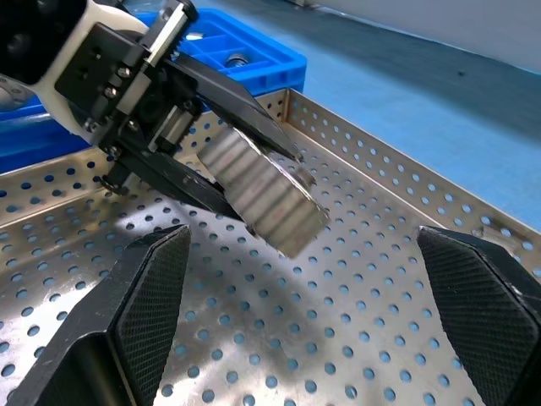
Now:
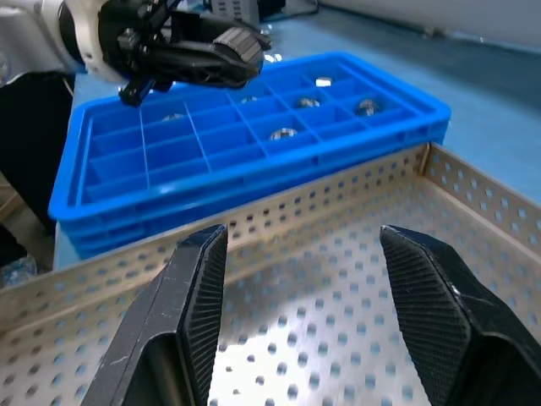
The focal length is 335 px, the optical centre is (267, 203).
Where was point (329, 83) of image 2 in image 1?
[200, 37]
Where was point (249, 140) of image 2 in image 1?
hidden
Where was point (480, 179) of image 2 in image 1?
[330, 119]
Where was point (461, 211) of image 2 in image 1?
[317, 148]
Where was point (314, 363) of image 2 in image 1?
hidden
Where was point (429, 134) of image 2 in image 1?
[289, 81]
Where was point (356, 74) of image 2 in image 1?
[226, 30]
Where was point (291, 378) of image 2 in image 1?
hidden
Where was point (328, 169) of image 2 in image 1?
hidden
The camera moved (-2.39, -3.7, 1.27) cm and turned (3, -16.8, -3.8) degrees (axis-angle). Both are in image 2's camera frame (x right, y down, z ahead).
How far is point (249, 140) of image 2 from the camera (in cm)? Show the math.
Match in image 1: hidden, so can't triangulate
Estimated depth ≈ 35.5 cm
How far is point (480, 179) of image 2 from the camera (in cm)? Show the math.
Match in image 1: (330, 119)
Lens distortion: small
Without the rotation = (330, 119) rotated by (-3, 16.8, 3.8) degrees = (445, 138)
Shift in y = 138 − 179 = -41 px
Pixels from centre = 138 − 203 = -65 px
Depth = (focal length × move down − pixels from centre × move ahead) / shift = (335 × (-3.7) − (-65) × 1.27) / (-41) = (-1239.5 − (-82.55)) / (-41) = -1156.95 / (-41) = 28.2 cm
